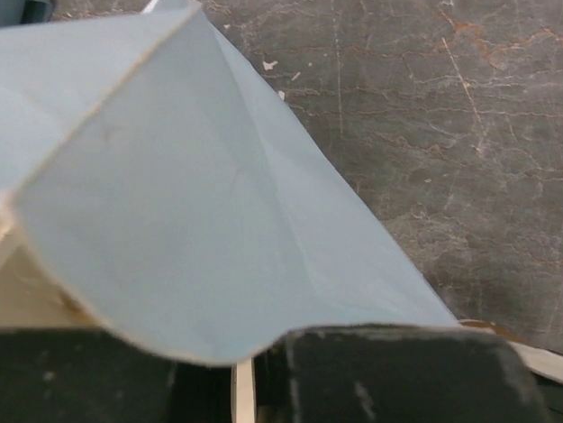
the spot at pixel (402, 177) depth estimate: 285 millimeters.
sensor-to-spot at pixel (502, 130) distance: 273 millimeters.
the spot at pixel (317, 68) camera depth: 289 millimeters.
